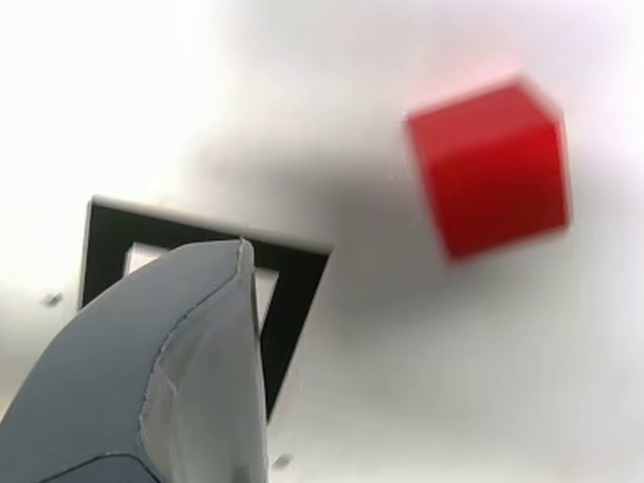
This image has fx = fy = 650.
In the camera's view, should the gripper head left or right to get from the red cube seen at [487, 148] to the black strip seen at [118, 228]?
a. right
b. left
b
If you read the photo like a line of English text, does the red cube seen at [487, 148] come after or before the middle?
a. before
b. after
b
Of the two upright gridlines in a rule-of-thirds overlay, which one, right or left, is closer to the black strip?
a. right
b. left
b
